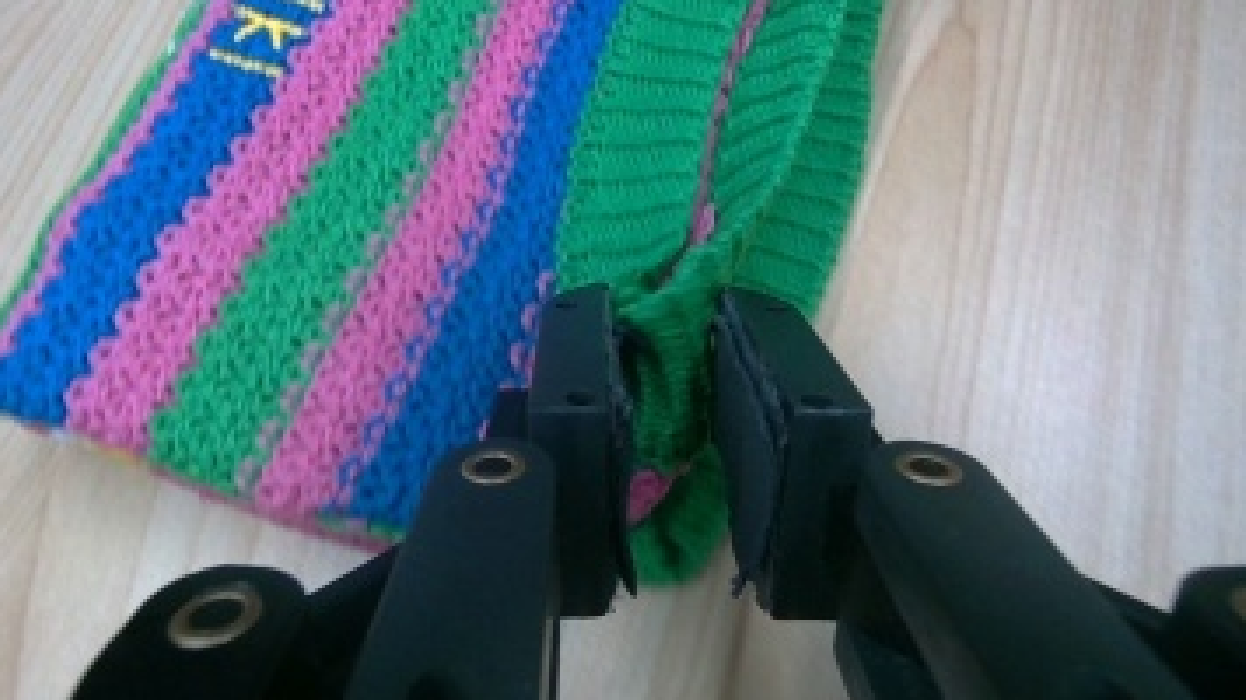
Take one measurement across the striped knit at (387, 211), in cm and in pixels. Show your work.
Actual size ≈ 12.3 cm
Opposite edges: (90, 172), (829, 271)
Apparent size = sqrt((829 - 90)^2 + (271 - 172)^2) = 746 px
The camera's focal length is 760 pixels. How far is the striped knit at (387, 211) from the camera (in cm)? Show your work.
Depth = focal length * actual size / apparent size = 760 * 12.3 / 746 = 12.5 cm
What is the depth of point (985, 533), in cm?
6.3
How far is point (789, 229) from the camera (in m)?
0.126
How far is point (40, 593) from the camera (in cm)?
13.2
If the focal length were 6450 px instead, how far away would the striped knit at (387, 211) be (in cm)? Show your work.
Depth = focal length * actual size / apparent size = 6450 * 12.3 / 746 = 106.3 cm
